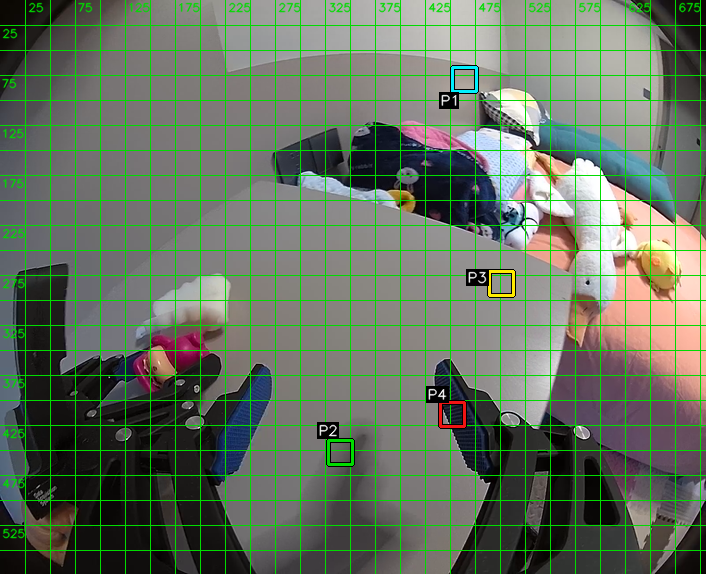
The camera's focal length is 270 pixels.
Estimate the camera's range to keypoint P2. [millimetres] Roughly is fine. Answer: 140
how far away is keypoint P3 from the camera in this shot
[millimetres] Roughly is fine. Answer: 207
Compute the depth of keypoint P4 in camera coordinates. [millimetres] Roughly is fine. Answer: 93
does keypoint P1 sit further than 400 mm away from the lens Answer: yes
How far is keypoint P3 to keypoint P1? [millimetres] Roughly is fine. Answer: 1290
